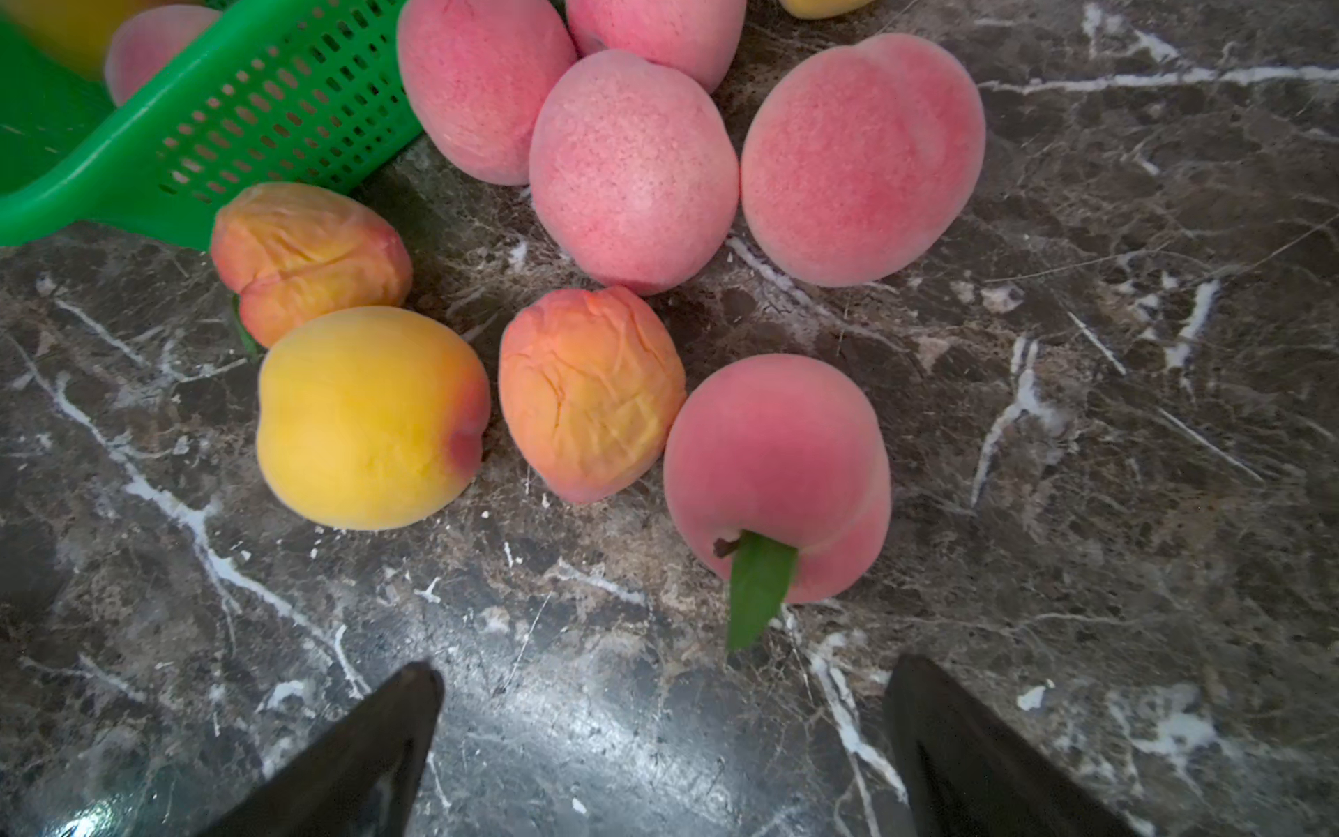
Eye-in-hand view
1. Would the leaf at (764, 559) have to shift right in the image to move horizontally toward the yellow peach at (374, 385)?
no
2. In the picture, if the yellow peach at (374, 385) slid a little to the right, would the sideways gap between the yellow peach at (374, 385) and the leaf widen?
no
3. When packing a bag, which of the leaf or the pink peach at (867, 134) is the less bulky item to fit in?
the leaf
